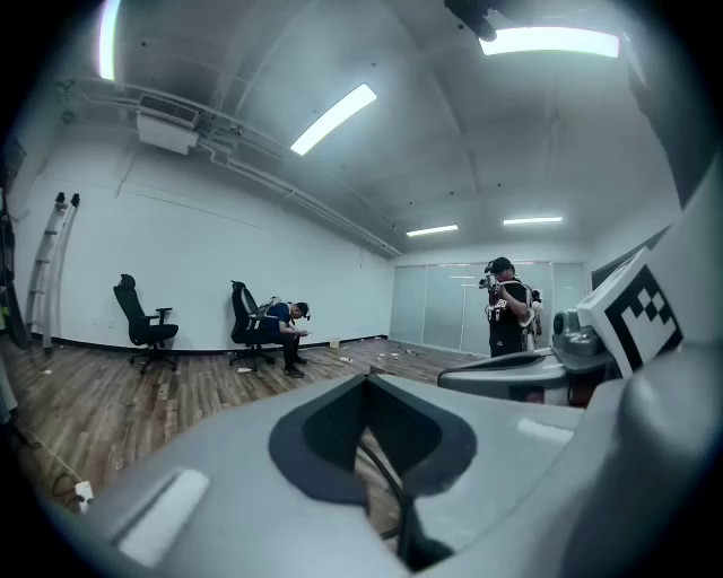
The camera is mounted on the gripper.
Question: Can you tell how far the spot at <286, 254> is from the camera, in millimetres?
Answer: Approximately 2984 mm.

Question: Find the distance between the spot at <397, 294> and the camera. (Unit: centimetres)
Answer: Approximately 538.0 cm.

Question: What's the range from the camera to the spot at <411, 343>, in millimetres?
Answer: Approximately 4819 mm.

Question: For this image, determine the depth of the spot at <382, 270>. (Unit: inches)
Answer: Approximately 206.5 in.

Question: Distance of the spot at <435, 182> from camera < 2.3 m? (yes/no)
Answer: No.

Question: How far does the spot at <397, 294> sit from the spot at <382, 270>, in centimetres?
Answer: Approximately 89.7 cm.

